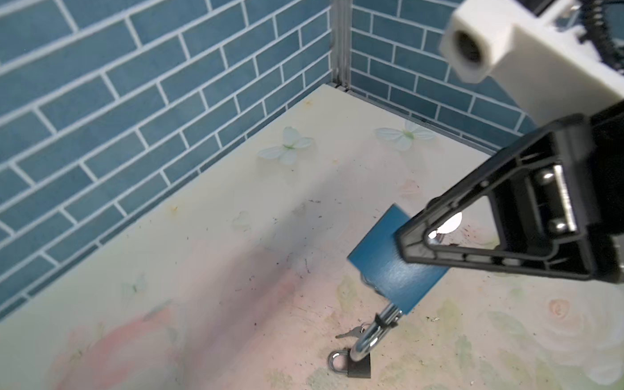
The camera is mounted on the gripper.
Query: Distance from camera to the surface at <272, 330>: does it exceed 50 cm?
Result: nope
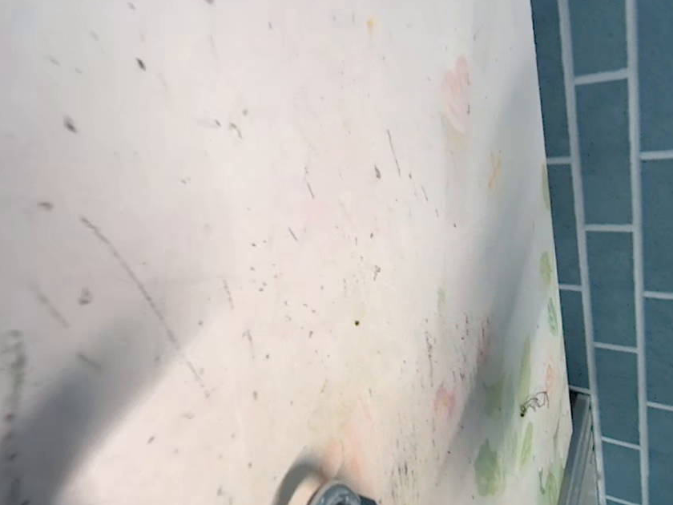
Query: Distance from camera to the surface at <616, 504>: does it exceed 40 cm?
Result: yep
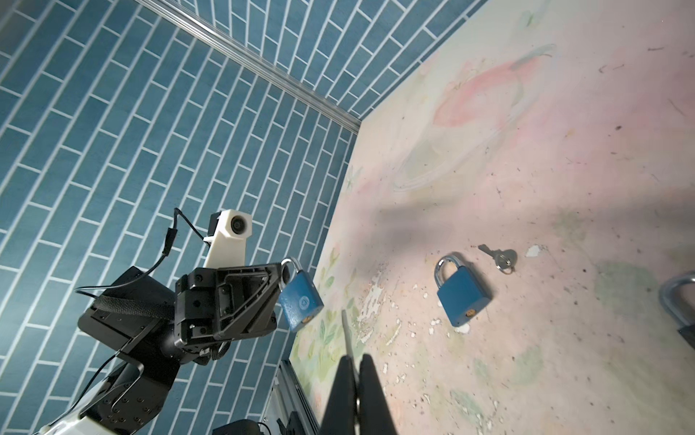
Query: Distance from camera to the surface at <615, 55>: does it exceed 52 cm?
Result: nope
